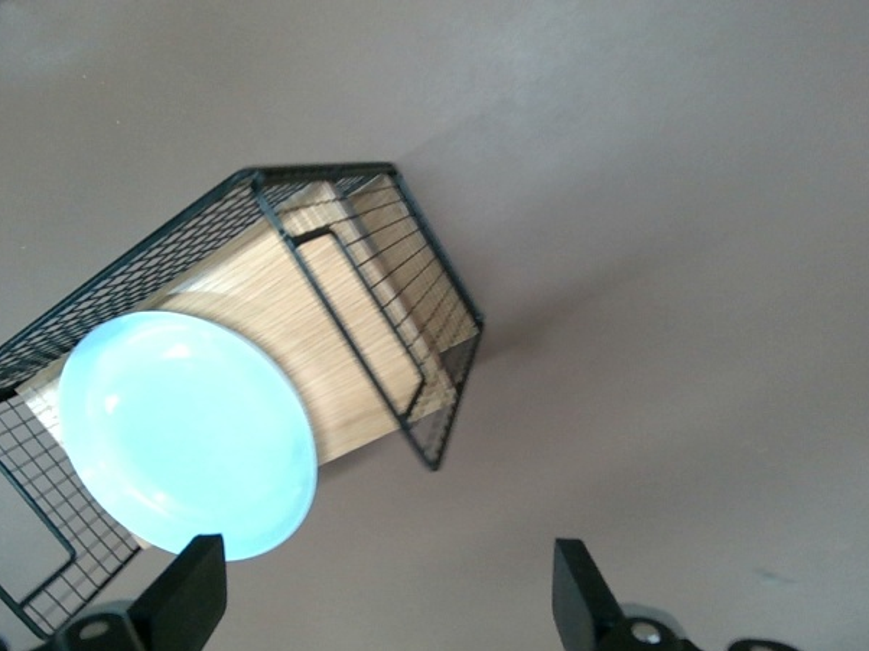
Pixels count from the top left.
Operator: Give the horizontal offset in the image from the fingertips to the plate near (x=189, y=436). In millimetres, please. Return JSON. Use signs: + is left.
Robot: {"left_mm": 152}
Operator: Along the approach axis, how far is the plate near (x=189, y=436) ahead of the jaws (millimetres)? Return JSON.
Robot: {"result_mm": 215}
